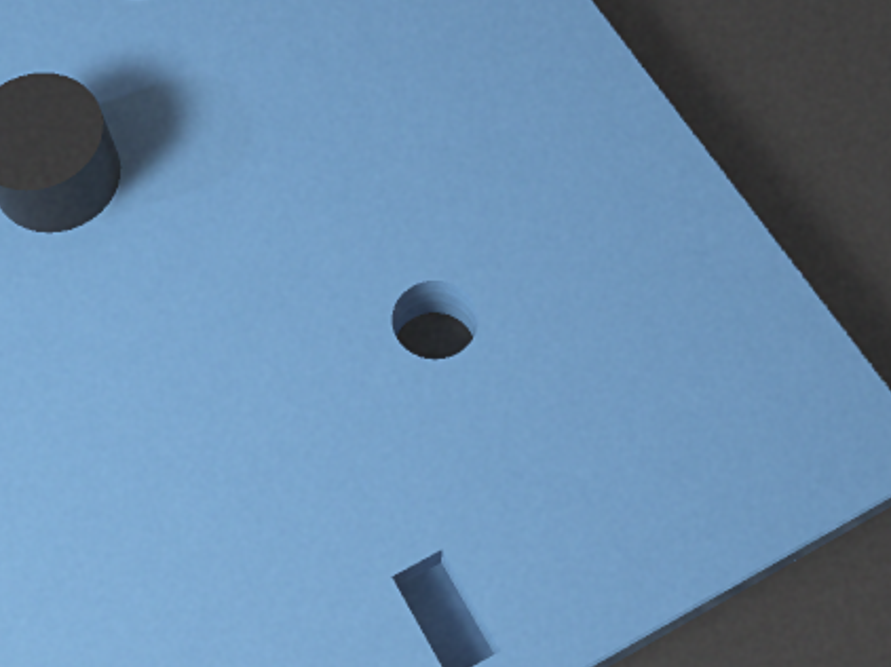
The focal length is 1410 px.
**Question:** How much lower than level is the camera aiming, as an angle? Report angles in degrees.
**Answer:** 67

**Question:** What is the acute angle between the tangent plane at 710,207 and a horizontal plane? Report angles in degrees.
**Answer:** 0

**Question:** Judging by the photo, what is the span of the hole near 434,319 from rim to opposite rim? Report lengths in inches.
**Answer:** 0.6

